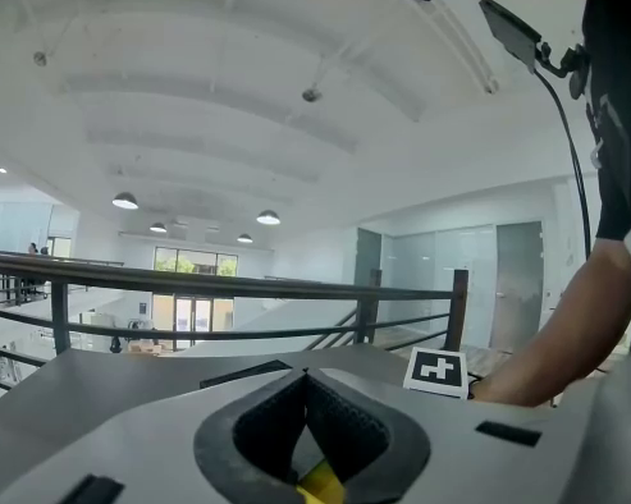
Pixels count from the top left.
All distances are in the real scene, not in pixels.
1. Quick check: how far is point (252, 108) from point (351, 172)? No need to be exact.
2.3 metres.
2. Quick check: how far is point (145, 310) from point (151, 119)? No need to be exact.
6.7 metres.
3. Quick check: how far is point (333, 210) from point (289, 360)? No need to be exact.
4.2 metres.
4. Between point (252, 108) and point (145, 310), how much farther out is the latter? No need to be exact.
2.9 metres.
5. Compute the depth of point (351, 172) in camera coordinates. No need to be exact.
4.1 metres.
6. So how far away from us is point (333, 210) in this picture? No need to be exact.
4.5 metres.
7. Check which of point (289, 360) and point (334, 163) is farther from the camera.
Point (334, 163).
